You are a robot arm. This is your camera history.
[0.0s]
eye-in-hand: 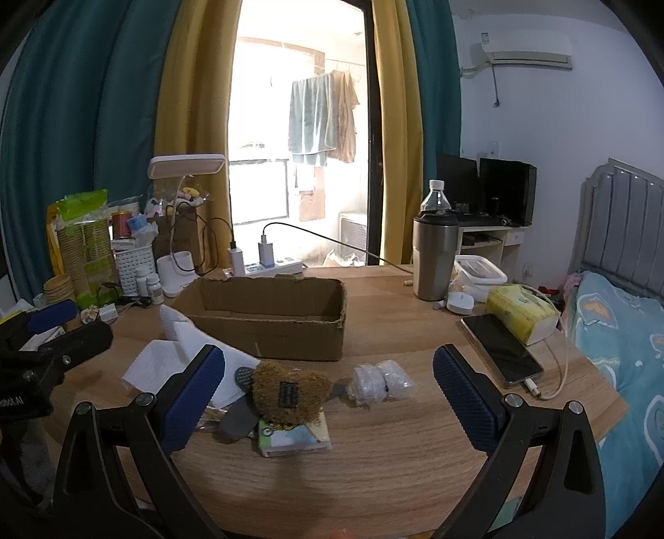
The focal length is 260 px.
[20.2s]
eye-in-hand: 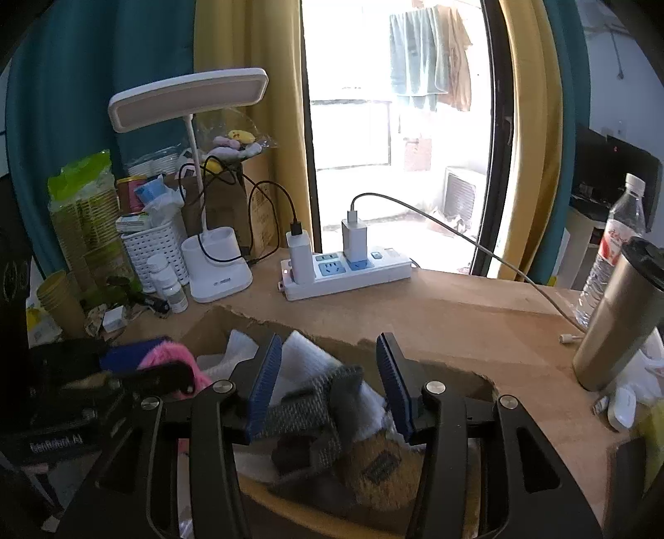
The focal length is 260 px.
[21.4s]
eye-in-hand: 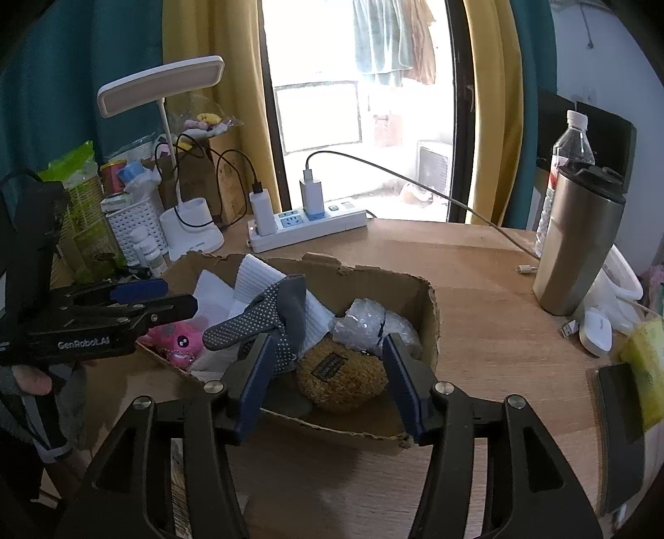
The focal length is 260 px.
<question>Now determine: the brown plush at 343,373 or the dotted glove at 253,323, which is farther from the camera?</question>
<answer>the dotted glove</answer>
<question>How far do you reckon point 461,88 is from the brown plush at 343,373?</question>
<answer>3.8 ft</answer>
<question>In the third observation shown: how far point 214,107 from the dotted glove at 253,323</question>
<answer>1.5 ft</answer>
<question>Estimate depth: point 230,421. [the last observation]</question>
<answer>0.2 ft</answer>
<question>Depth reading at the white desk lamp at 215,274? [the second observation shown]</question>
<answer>1.2 ft</answer>
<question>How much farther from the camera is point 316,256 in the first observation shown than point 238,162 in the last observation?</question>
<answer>6.7 ft</answer>
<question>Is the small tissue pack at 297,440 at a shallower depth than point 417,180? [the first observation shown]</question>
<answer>yes</answer>
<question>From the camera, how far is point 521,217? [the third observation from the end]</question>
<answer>4.5 ft</answer>
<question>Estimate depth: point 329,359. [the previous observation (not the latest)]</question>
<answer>0.6 ft</answer>
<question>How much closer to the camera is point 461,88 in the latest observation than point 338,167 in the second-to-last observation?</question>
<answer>3.9 ft</answer>
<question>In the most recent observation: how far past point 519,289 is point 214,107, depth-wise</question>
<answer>0.5 ft</answer>
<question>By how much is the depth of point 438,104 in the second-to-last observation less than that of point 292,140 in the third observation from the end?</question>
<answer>1.7 ft</answer>
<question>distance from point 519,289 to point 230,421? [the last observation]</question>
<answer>1.1 ft</answer>
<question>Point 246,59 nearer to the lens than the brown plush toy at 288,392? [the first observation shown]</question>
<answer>no</answer>
